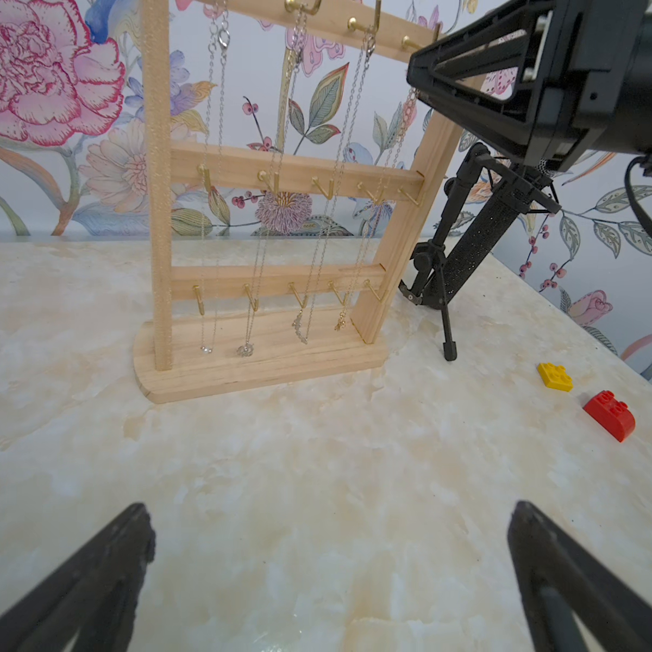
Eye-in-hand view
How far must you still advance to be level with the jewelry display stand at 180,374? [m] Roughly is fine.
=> Around 0.19 m
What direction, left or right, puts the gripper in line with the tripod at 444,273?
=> Right
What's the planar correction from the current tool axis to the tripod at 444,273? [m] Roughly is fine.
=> 0.15 m right; 0.08 m down
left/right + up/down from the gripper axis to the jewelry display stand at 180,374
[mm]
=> 129 mm left; 93 mm down
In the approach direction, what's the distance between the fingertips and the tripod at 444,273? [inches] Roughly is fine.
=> Around 16 in
